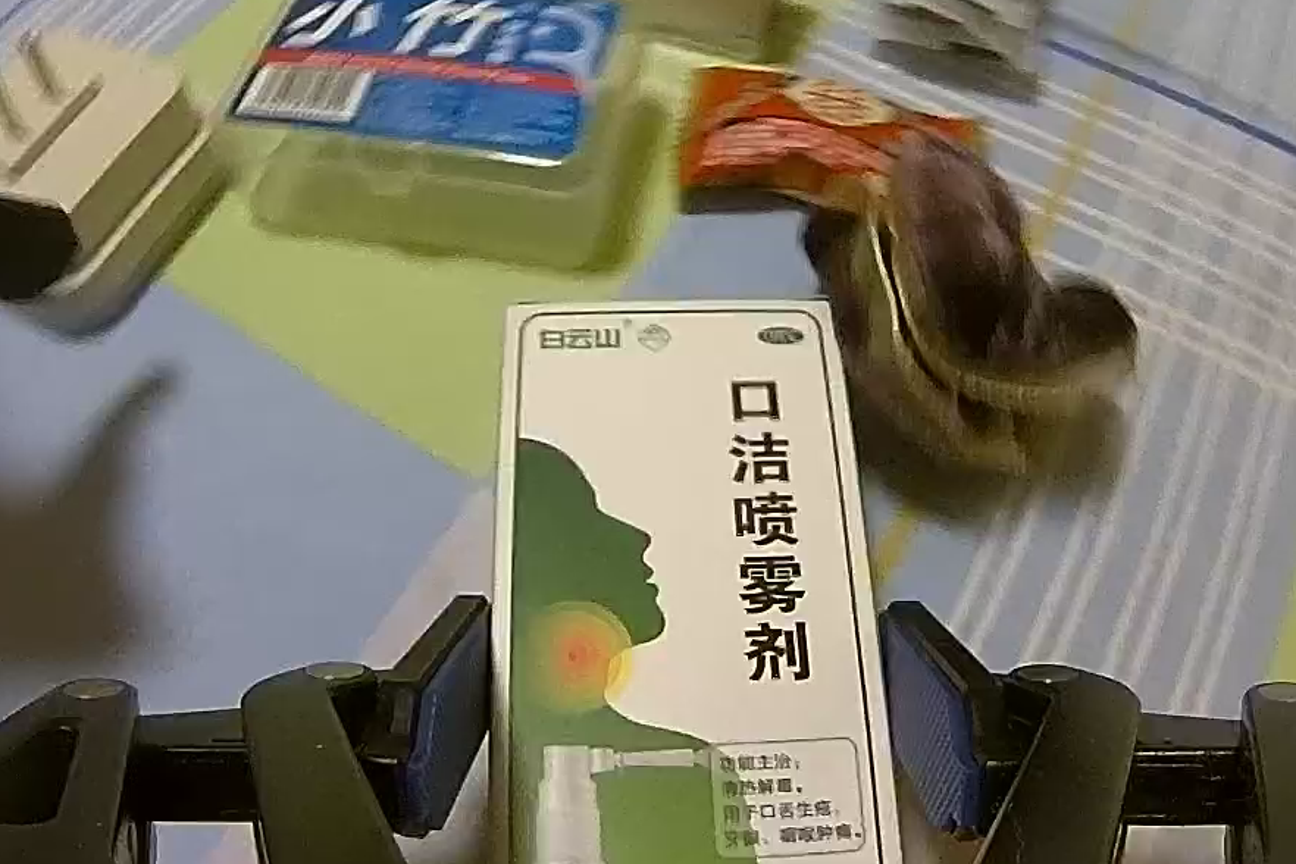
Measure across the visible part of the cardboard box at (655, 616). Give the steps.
True size ≈ 4.6 cm
Edge pixels: (495, 619), (872, 613)
Apparent size = √((872 - 495)² + (619 - 613)²) = 377 px
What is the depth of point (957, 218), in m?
0.171
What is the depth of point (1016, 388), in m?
0.168
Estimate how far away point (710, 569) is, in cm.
13.5
